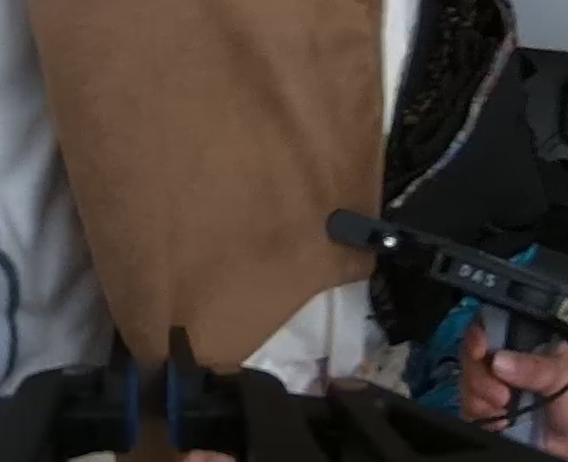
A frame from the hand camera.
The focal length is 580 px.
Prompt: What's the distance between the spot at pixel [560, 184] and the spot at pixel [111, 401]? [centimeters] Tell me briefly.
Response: Around 89.6 centimetres.

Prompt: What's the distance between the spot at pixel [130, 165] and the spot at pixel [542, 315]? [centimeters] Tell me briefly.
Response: Around 25.5 centimetres.

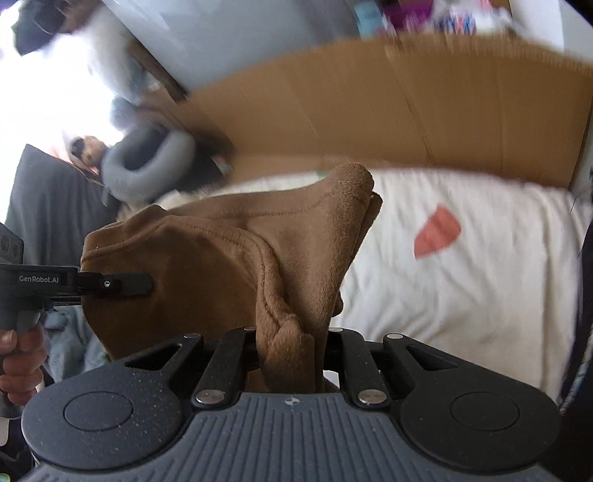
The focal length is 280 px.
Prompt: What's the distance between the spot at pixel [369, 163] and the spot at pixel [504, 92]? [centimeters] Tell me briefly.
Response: Around 27.3 centimetres.

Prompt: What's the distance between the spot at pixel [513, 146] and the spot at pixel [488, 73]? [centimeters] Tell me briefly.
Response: Around 10.9 centimetres.

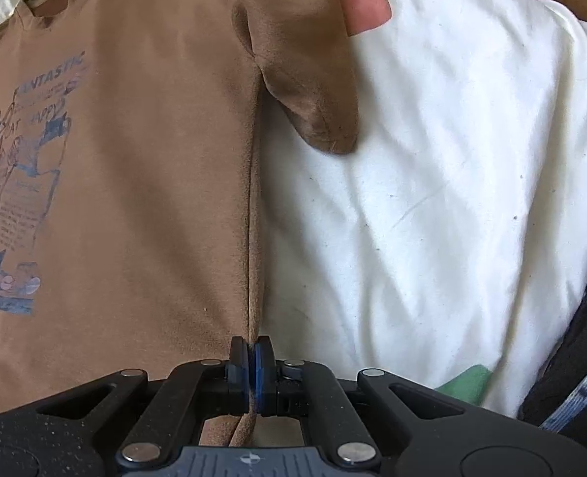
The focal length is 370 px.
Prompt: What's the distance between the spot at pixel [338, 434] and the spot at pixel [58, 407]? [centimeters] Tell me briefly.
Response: Around 6.1 centimetres.

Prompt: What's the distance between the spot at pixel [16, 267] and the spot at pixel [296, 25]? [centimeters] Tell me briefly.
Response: Around 26.9 centimetres.

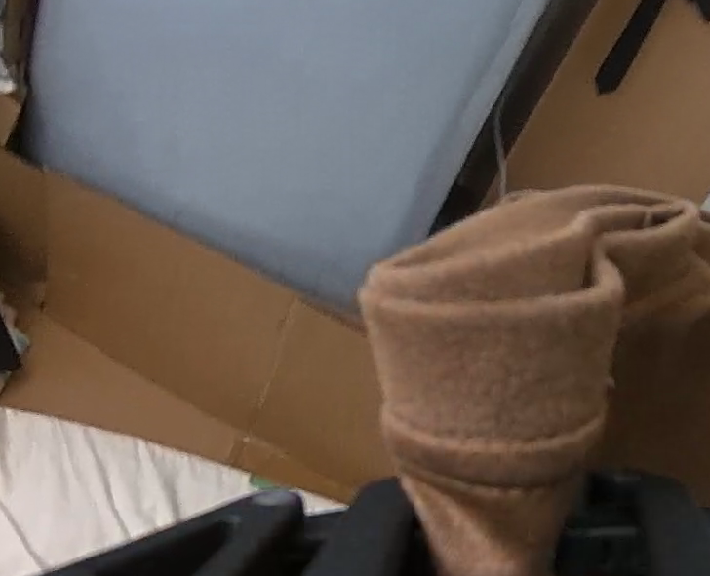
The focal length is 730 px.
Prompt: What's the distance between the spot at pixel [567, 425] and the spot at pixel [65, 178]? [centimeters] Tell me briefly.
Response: Around 71.0 centimetres.

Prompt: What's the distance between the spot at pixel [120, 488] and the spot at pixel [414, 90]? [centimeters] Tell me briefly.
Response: Around 48.0 centimetres.

